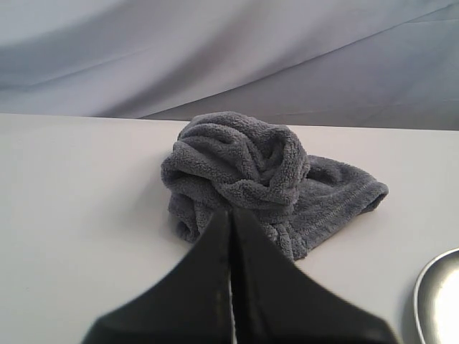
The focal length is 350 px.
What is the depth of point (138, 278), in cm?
37.0
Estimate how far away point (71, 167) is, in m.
0.559
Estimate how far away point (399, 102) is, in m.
1.094
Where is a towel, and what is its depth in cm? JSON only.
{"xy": [232, 159], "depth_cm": 41.4}
